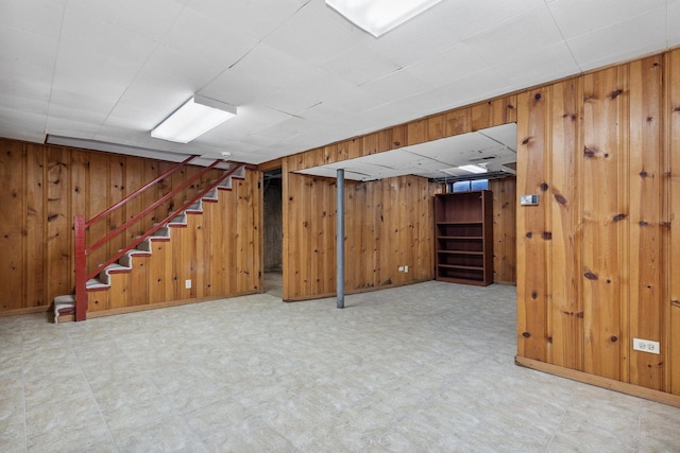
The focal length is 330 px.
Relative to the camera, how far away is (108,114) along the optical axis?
324 cm

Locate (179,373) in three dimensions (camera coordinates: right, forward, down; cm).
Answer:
(-123, 249, 112)

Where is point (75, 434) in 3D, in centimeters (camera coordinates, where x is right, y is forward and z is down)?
(-141, 175, 111)

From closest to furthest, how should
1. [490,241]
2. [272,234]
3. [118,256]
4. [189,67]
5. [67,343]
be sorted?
[189,67]
[67,343]
[118,256]
[490,241]
[272,234]

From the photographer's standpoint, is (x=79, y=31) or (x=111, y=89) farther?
(x=111, y=89)

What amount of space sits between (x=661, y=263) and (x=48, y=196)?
6.51m

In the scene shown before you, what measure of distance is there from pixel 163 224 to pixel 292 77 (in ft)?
11.3

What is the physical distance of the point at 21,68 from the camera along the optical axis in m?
2.32

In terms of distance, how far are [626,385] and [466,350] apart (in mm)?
1090

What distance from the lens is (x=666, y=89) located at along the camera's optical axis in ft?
6.81

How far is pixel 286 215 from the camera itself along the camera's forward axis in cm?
505

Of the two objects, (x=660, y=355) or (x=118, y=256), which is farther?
(x=118, y=256)

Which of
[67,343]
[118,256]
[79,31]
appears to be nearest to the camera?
[79,31]

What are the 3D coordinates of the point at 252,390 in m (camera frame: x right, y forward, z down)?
(-0.60, 2.23, 1.12)

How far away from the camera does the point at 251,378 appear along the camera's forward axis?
242cm

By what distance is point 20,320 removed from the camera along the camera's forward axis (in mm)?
3889

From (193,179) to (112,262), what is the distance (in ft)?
5.44

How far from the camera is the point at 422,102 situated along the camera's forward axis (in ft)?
9.68

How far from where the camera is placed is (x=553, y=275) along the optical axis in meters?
2.51

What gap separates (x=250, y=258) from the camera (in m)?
5.69

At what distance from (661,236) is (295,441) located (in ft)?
8.37

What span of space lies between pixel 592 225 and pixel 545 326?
834 mm

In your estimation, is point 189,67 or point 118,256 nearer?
point 189,67
